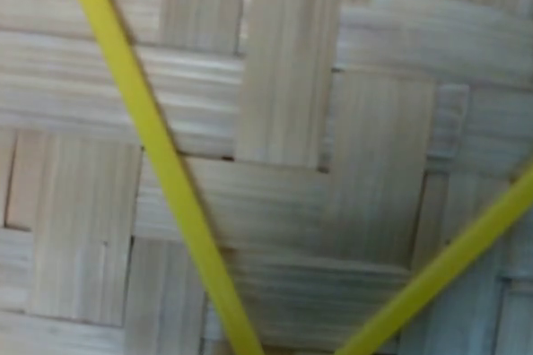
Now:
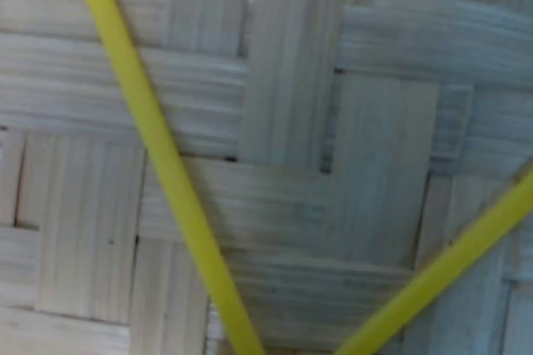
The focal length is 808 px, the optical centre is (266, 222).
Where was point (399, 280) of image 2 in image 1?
moved
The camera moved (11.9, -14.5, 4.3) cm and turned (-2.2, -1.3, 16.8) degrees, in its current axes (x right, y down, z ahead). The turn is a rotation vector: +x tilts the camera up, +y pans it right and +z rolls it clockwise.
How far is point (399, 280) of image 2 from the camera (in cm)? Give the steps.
In image 1: it moved, so can't triangulate
Estimated depth: about 12.8 cm
